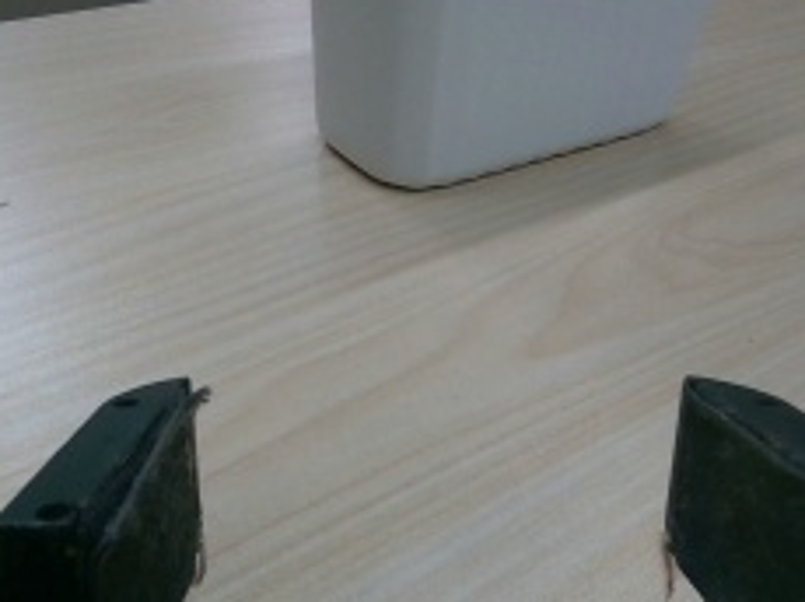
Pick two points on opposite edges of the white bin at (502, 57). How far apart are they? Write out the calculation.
Actual size: about 14.0 cm
Edge pixels: (316, 70), (684, 70)
Size in the image = 684 - 316 = 368 px
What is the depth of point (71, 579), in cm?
6.5
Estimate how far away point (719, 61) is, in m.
0.38
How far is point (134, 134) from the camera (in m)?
0.29
